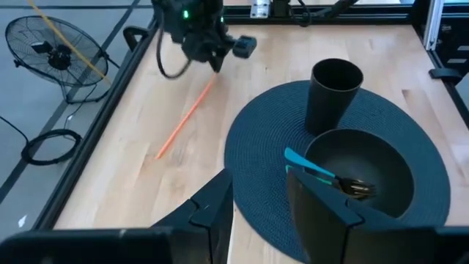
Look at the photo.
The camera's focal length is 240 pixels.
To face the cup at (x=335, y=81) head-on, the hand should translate 6.3 inches to the right and 0.1 inches up.
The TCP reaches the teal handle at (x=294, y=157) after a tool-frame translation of 2.8 inches to the right, 3.5 inches down and 8.2 inches forward.
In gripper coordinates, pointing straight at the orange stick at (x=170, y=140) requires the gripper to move down.
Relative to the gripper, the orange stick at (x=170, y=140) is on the left.
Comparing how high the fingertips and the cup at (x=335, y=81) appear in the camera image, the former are lower.
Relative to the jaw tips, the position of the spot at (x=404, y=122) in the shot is higher.
